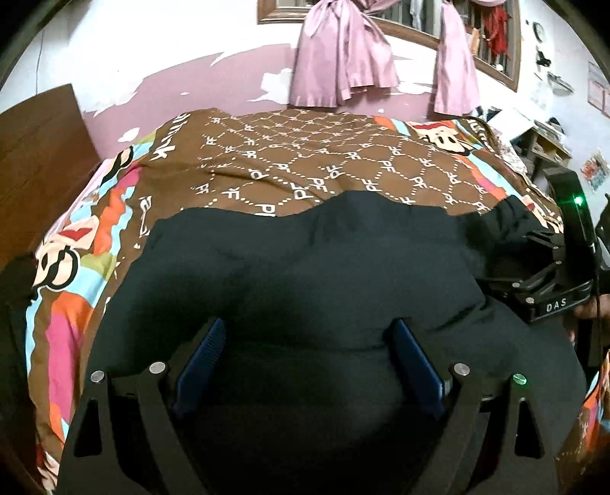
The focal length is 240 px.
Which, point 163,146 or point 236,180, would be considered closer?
point 236,180

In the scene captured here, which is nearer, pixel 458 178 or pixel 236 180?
pixel 236 180

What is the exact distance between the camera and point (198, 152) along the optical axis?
1.661ft

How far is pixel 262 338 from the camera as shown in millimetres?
114

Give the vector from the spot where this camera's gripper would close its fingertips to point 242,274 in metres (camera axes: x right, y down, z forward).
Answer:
(-0.037, -0.024, 0.004)

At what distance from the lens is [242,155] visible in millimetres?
404

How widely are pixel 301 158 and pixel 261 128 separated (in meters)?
0.328

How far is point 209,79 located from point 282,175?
76.6cm

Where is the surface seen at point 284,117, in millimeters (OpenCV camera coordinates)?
(-78, -502, 743)

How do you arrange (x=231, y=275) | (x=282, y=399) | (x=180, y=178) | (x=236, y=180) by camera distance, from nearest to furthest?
(x=282, y=399), (x=231, y=275), (x=236, y=180), (x=180, y=178)

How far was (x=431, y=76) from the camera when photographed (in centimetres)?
81.5

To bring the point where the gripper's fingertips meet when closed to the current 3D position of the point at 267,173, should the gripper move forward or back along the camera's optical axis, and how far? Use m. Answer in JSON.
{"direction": "forward", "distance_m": 0.220}

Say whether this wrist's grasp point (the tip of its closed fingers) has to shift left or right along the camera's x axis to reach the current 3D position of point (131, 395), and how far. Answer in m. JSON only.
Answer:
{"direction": "left", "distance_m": 0.060}

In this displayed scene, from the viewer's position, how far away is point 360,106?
3.007 ft

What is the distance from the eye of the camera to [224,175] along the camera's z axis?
36.0cm

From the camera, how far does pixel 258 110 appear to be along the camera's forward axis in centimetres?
85.2

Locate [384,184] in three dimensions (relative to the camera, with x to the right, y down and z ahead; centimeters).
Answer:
(14.1, -12.7, 39.0)

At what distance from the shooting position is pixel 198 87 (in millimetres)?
704

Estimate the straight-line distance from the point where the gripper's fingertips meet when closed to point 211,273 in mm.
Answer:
61

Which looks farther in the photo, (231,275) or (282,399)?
(231,275)

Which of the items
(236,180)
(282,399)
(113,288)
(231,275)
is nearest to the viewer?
(282,399)

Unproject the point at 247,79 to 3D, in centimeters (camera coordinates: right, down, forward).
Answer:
(-24.2, -72.9, 73.8)

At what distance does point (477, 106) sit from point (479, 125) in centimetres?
24.3

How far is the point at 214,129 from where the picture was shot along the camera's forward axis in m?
0.550

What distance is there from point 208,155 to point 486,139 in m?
1.210

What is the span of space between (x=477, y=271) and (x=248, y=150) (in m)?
0.430

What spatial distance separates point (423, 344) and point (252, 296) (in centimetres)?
9.1
